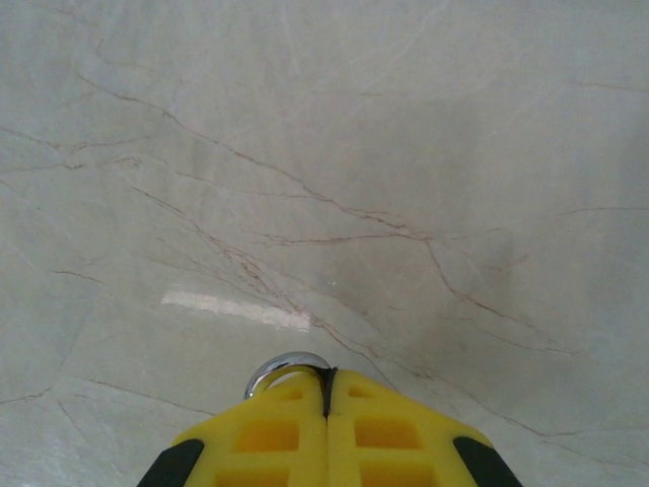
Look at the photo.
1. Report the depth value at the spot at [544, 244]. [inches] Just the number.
3.8
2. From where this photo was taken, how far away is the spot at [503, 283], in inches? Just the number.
3.9
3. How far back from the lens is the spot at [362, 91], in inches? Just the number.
3.8
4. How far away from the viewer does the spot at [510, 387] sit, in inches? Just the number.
4.1
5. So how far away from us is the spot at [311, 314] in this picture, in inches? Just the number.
4.4
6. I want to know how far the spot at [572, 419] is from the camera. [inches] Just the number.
4.1
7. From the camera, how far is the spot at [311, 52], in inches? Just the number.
3.8
